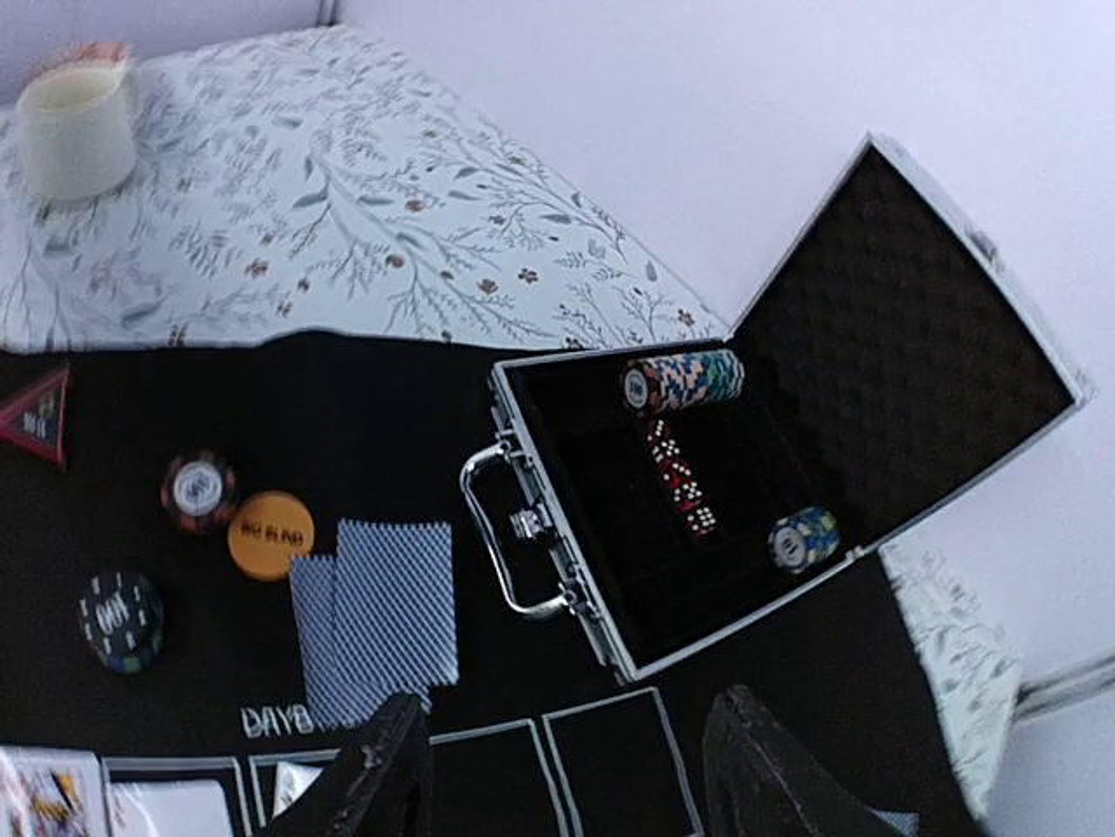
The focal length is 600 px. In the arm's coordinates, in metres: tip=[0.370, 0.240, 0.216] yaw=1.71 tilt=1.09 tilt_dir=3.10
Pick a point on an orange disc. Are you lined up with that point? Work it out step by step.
Orange disc: pixel (272, 523)
Where the gripper would land if lowered straight down: (431, 758)
Gap right in the image ≈ -0.094 m
Gap up in the image ≈ 0.109 m
Image right, in the arm's axes = (cos(yaw), sin(yaw)) = (cos(1.71), sin(1.71)) = (-0.139, 0.990)
Image up, in the arm's axes = (-sin(yaw), cos(yaw)) = (-0.990, -0.139)
Move = gap right * image right + gap up * image up = -0.094 * (-0.139, 0.990) + 0.109 * (-0.990, -0.139) = (-0.095, -0.108) m
Target = tip + move = (0.370, 0.240) + (-0.095, -0.108) = (0.275, 0.132) m
Length of the move = sqrt((-0.095)^2 + (-0.108)^2) = 0.144 m
Lined up (within 0.02 m)? 0.144 >= 0.02, so no
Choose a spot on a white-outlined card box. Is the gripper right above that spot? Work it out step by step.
White-outlined card box: pixel (617, 757)
Where the gripper would land if lowered straight down: (431, 758)
Gap right in the image ≈ 0.100 m
Gap up in the image ≈ 0.003 m
Image right, in the arm's axes = (cos(yaw), sin(yaw)) = (cos(1.71), sin(1.71)) = (-0.139, 0.990)
Image up, in the arm's axes = (-sin(yaw), cos(yaw)) = (-0.990, -0.139)
Move = gap right * image right + gap up * image up = 0.100 * (-0.139, 0.990) + 0.003 * (-0.990, -0.139) = (-0.017, 0.099) m
Target = tip + move = (0.370, 0.240) + (-0.017, 0.099) = (0.353, 0.339) m
Length of the move = sqrt((-0.017)^2 + 0.099^2) = 0.100 m
Lined up (within 0.02 m)? 0.100 >= 0.02, so no
